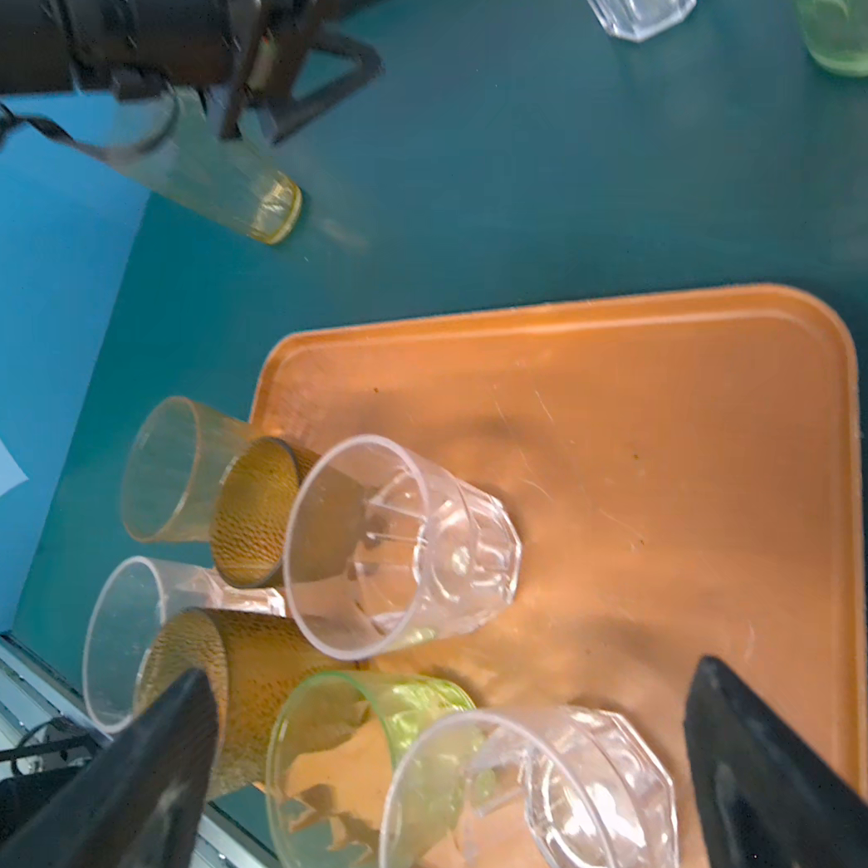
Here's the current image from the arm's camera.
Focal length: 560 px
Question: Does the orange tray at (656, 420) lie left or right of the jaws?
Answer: Right

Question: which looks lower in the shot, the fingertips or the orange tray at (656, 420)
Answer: The fingertips

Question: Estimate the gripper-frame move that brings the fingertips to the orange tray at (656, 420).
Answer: 107 mm to the right, 50 mm down, 165 mm forward

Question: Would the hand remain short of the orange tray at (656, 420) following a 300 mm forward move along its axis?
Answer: Nope

